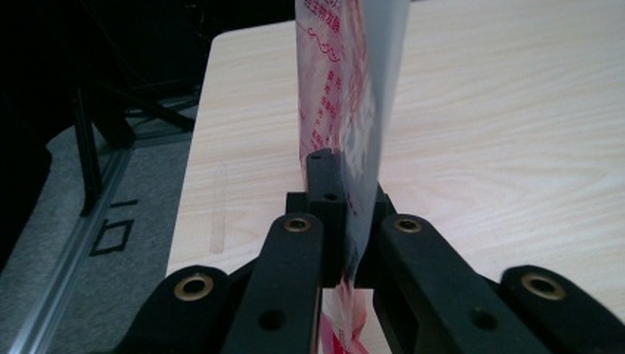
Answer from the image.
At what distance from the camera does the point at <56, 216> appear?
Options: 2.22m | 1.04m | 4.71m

1.04m

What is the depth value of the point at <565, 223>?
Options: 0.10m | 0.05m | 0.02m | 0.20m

0.20m

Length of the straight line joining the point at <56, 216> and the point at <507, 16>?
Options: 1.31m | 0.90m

1.31m

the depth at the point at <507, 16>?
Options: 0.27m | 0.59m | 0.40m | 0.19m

0.40m

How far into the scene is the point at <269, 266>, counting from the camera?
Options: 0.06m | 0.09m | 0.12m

0.06m

